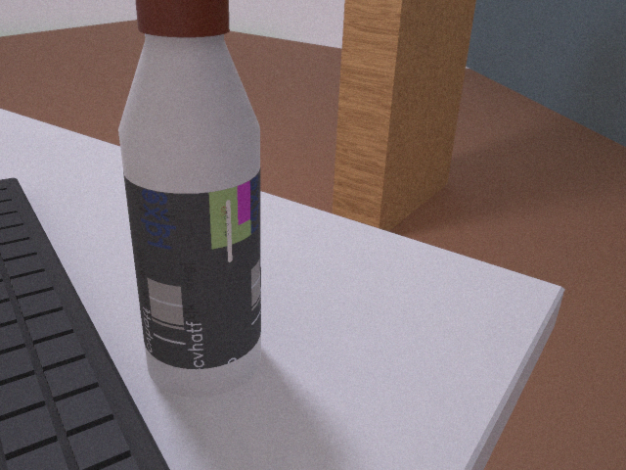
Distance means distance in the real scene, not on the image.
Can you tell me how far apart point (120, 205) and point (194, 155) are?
225 mm

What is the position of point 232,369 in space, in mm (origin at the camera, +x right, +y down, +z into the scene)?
(-33, 55, 238)

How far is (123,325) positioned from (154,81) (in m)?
0.136

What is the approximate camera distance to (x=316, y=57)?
14.552 feet

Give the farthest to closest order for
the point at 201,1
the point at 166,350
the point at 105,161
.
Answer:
the point at 105,161 → the point at 166,350 → the point at 201,1

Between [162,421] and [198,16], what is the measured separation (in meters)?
0.149

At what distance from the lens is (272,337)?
276 millimetres

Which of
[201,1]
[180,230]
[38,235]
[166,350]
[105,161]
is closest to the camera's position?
[201,1]

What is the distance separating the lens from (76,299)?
0.273 m

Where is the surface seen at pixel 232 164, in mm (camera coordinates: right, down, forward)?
(-27, -24, 198)

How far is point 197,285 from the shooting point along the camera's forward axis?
0.701 ft

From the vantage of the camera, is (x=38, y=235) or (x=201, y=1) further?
(x=38, y=235)

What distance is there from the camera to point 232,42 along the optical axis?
4843 mm

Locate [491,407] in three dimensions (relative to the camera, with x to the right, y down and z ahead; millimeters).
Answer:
(73, 71, 240)

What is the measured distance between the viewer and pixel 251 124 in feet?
0.671

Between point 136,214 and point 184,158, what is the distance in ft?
0.107

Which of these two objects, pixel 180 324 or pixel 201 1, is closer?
pixel 201 1

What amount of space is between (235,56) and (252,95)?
1.126m

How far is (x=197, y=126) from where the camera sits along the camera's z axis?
0.189 meters

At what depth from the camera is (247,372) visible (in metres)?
0.247

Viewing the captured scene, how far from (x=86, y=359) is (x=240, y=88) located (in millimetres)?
123

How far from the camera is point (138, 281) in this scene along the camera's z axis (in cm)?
22.6
